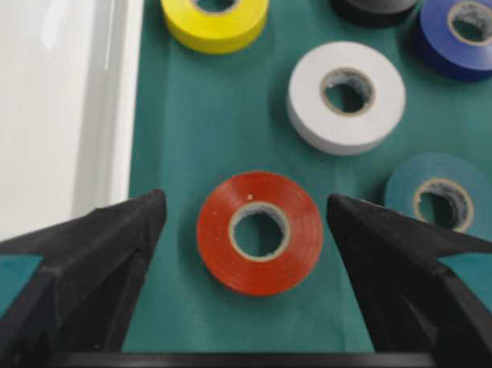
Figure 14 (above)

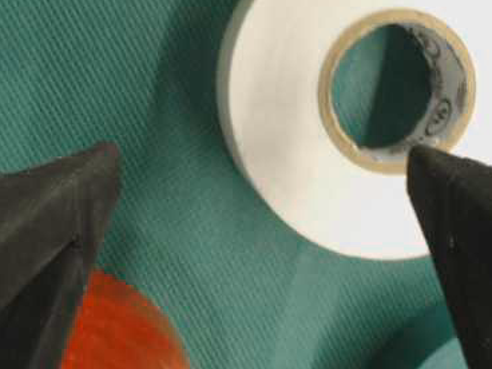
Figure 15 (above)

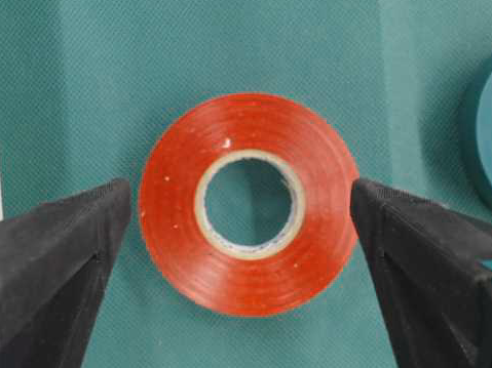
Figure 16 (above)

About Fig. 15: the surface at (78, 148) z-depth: 194 mm
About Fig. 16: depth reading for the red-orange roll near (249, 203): 236 mm
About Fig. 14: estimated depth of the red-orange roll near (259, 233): 319 mm
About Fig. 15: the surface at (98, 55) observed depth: 191 mm
